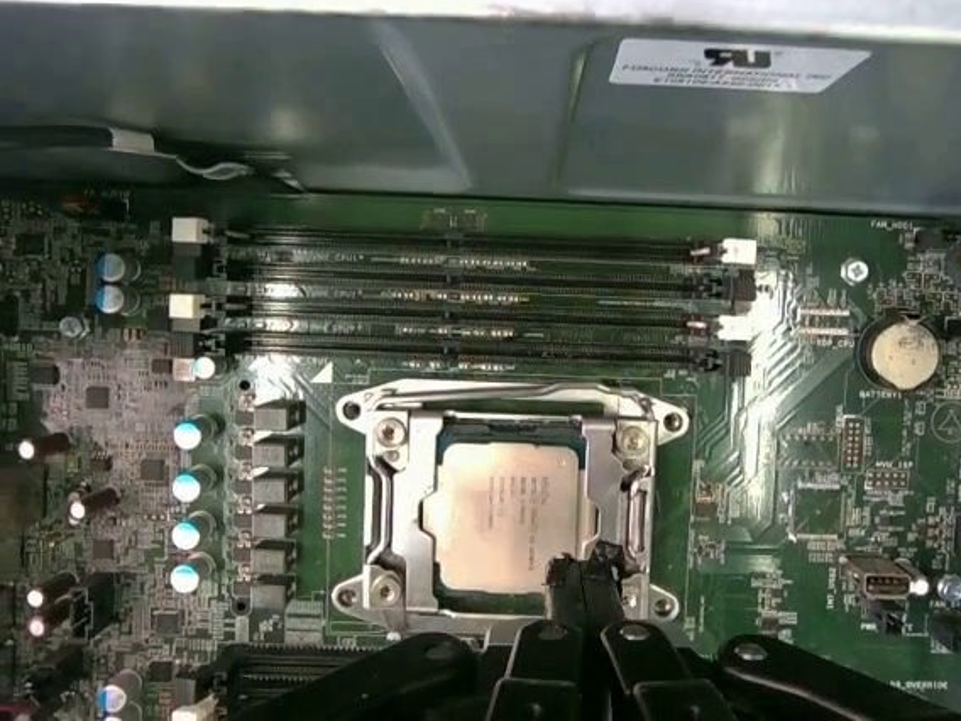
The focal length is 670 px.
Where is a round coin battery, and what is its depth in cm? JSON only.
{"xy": [897, 354], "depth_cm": 19.6}
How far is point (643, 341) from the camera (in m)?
0.198
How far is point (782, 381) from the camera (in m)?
0.202
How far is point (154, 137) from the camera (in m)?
0.154
